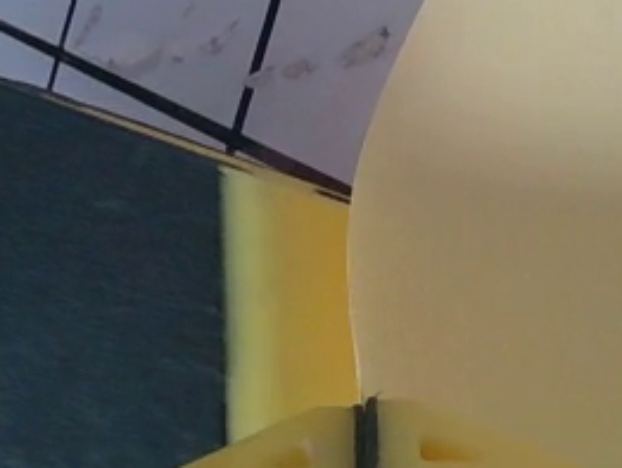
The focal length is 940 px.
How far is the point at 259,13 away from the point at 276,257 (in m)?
0.125

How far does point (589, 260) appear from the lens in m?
0.150

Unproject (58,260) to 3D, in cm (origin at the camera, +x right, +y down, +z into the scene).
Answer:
(-2.9, 0.3, 11.1)

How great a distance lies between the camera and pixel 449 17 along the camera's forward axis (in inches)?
6.86

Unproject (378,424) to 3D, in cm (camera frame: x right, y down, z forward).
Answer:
(0.6, 1.7, 8.7)

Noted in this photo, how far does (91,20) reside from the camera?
283 mm

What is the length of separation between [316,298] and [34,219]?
3.5cm

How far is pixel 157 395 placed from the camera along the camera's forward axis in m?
0.110

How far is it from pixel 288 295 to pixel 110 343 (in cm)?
2.1

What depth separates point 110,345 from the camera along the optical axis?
0.110m

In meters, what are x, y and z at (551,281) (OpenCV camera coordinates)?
(0.039, 0.008, 0.154)

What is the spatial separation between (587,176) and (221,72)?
109 mm

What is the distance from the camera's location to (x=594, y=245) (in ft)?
0.492

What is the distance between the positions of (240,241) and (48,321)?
0.079 ft

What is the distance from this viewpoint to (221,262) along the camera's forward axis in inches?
4.28

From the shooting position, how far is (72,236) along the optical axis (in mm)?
110

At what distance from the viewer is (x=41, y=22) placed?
0.308m
